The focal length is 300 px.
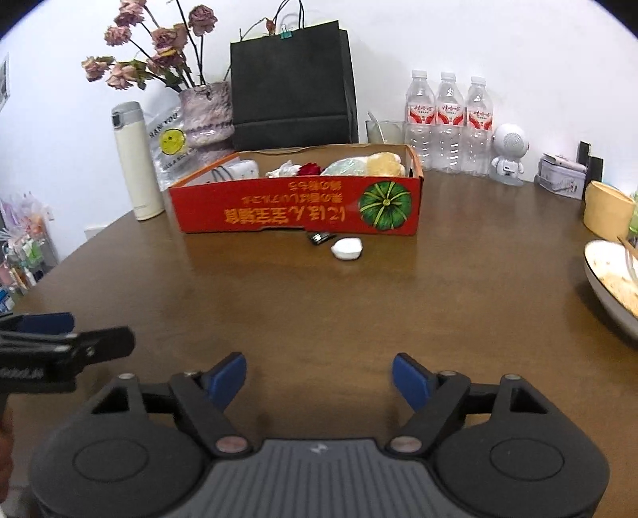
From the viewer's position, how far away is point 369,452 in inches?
2.11

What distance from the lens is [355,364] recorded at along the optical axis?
0.188 metres

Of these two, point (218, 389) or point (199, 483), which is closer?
point (199, 483)

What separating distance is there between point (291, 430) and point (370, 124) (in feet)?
2.031

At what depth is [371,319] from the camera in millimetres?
222

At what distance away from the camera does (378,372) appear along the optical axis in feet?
0.595

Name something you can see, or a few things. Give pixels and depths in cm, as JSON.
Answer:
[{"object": "small white case", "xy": [347, 248], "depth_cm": 28.9}, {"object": "red cardboard box", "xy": [295, 213], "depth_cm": 34.0}]

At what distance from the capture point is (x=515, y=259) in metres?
0.274

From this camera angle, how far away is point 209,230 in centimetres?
38.1

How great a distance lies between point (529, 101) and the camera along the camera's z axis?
434mm

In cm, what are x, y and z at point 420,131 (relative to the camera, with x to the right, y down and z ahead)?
(20.6, -32.1, 52.5)

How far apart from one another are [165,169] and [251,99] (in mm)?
337

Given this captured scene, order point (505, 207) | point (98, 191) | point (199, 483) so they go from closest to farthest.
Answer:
point (199, 483) → point (505, 207) → point (98, 191)

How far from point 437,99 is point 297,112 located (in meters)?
0.292

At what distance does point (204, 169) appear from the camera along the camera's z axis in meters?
0.428

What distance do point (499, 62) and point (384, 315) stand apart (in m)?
0.633

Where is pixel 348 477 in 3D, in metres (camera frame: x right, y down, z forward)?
(0.005, 0.035, 0.047)

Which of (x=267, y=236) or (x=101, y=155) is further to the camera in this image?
(x=101, y=155)
